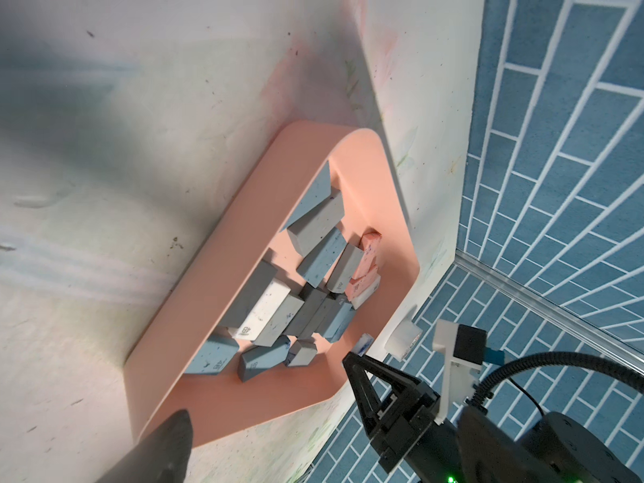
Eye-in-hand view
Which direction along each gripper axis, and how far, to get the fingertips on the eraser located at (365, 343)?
2.0 inches right, 5.8 inches down and 7.4 inches forward.
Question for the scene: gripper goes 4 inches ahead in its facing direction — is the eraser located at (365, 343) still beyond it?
Yep.
